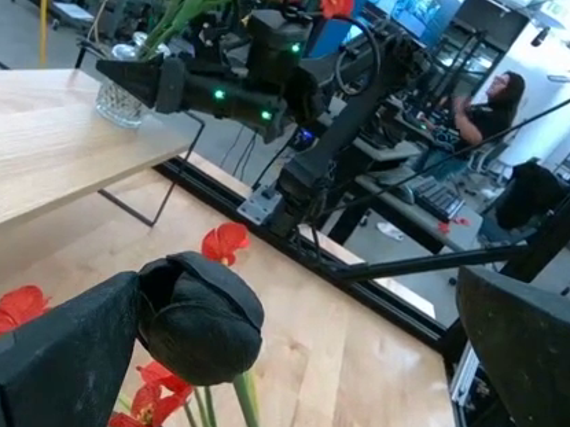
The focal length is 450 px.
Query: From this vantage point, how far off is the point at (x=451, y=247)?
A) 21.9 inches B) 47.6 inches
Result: B
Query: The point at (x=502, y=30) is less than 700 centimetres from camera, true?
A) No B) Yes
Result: B
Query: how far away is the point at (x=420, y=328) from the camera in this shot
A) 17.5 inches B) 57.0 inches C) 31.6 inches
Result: C
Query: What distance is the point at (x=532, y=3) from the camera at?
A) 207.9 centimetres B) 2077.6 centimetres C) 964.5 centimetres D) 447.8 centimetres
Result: D
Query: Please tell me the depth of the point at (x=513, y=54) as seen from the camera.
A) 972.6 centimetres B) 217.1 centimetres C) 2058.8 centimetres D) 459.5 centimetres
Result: D
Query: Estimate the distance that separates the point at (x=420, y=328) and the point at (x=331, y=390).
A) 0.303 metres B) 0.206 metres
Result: A
